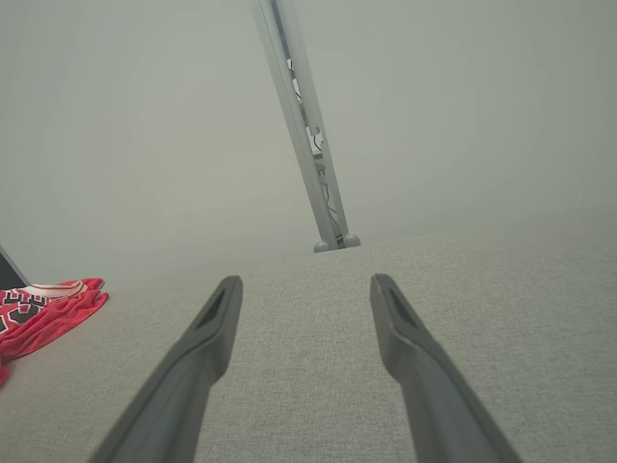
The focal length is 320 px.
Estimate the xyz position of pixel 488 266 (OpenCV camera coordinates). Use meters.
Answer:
(0.189, 0.037, 0.335)

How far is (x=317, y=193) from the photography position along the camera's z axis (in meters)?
0.734

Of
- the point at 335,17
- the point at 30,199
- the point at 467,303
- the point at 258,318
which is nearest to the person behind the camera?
the point at 467,303

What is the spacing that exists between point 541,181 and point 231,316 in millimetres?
774

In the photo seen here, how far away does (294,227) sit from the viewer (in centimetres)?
77.9

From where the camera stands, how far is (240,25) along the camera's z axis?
58.8 cm

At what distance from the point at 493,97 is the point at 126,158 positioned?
795mm

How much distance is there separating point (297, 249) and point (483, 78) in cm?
53.1

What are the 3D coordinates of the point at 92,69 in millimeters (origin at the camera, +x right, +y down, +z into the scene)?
(-458, -343, 645)

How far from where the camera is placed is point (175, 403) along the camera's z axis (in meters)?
0.064

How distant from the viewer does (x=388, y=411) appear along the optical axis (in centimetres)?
21.7

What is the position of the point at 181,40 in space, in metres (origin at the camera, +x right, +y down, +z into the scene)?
(-0.249, -0.376, 0.607)

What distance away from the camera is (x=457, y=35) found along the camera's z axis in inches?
22.13

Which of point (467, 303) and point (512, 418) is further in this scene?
point (467, 303)

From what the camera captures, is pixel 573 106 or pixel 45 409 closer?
pixel 45 409

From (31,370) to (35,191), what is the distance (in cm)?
62.1

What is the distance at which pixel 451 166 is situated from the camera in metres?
0.673

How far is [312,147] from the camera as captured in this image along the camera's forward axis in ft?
2.267

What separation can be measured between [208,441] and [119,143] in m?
0.707

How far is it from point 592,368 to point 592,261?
143 millimetres

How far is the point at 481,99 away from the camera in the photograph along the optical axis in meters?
0.605

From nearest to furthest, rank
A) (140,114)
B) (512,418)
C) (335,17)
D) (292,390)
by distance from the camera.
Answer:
(512,418), (292,390), (335,17), (140,114)

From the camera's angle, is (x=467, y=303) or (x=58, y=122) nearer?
(x=467, y=303)
